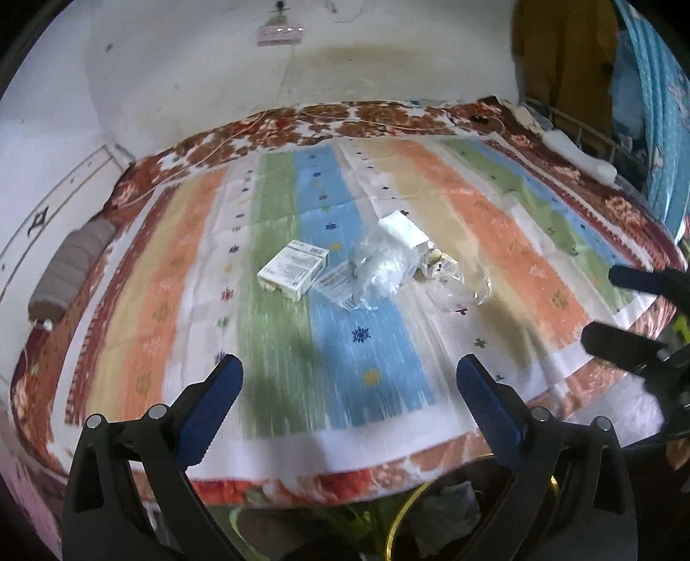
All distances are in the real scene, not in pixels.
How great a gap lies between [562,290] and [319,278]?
417mm

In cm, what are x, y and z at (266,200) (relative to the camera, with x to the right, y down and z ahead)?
(-19.1, -19.6, 57.2)

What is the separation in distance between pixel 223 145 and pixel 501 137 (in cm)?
114.0

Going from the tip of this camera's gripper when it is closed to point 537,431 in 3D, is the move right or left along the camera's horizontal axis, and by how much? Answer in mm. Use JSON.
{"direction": "right", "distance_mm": 56}

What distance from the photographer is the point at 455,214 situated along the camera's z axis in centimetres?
49.1

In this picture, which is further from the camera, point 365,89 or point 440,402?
point 365,89

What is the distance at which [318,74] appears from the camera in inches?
33.78

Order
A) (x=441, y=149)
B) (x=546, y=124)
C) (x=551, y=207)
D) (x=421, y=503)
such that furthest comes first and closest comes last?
1. (x=546, y=124)
2. (x=441, y=149)
3. (x=551, y=207)
4. (x=421, y=503)

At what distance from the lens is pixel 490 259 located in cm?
40.7

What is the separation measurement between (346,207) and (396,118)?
667 mm

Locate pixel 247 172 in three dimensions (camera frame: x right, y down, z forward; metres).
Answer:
(-0.302, -0.334, 0.694)

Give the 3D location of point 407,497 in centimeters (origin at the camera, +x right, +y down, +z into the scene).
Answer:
(7.0, 25.6, 24.0)

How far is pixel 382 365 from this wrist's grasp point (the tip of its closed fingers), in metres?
0.183

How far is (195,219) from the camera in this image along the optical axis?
556 millimetres

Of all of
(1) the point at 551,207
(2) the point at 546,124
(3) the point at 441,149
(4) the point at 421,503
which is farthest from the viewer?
(2) the point at 546,124

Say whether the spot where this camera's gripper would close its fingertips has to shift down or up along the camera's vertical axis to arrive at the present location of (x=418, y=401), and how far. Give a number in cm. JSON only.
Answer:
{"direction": "down", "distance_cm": 9.3}

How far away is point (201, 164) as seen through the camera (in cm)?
80.1

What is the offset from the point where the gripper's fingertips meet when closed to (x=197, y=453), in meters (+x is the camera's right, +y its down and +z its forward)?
(-0.050, 0.021, -0.067)

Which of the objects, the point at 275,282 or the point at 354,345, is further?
the point at 275,282

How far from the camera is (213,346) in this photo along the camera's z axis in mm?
327

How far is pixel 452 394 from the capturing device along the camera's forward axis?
0.867 ft

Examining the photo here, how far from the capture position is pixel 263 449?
236 millimetres

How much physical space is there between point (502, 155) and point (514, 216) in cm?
42.7

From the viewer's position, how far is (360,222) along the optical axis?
1.593ft

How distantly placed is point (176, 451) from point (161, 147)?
1407 mm

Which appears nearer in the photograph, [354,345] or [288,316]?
[354,345]

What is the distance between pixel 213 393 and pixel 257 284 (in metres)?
0.334
